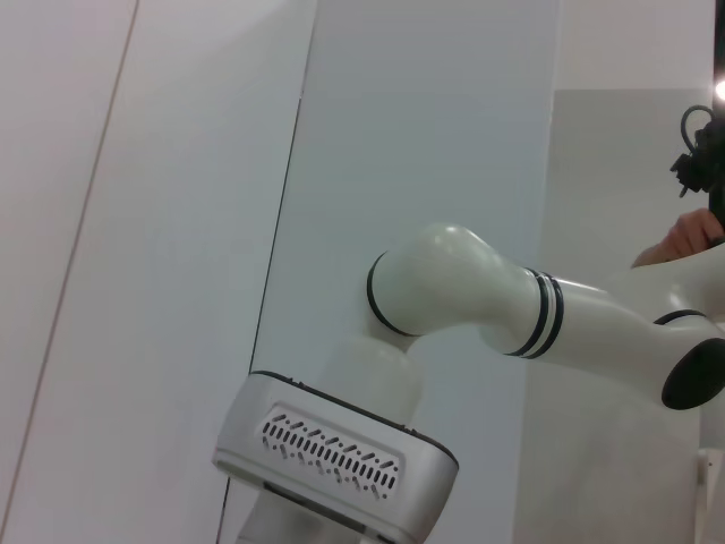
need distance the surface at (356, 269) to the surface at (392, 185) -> About 13.8 cm apart.
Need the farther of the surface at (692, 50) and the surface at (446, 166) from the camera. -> The surface at (692, 50).
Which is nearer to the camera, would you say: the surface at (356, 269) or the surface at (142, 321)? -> The surface at (142, 321) is the nearer one.
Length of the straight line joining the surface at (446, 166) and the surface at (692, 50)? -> That's roughly 131.6 cm.
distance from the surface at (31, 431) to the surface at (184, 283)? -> About 25.3 cm, straight-line.
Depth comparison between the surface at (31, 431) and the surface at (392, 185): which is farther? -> The surface at (392, 185) is further away.
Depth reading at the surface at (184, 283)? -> That's 80.6 cm.
